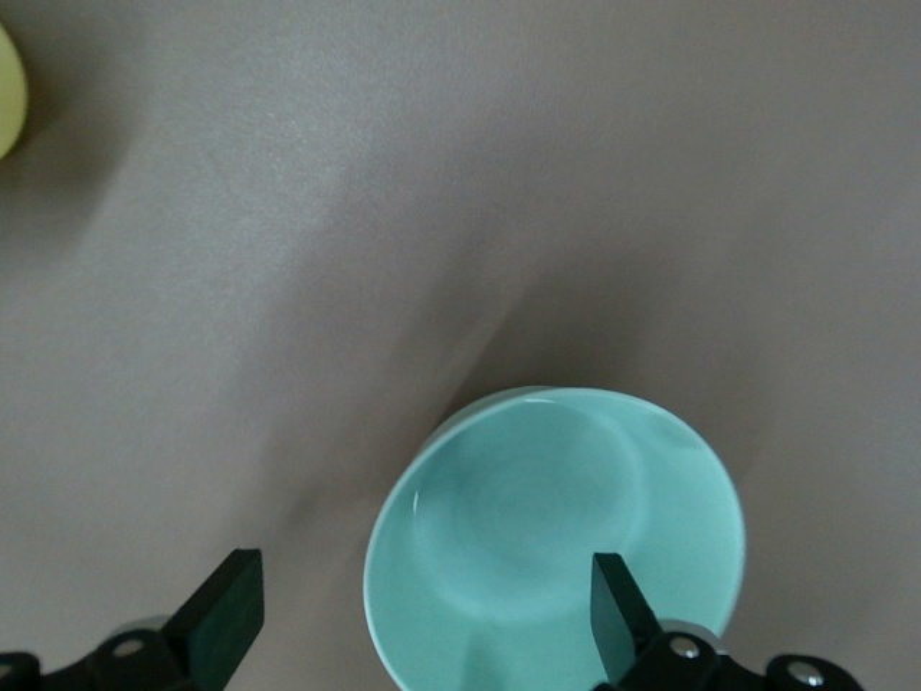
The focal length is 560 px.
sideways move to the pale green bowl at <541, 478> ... Right 3.8 centimeters.
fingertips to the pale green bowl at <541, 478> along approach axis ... 3.6 centimeters.
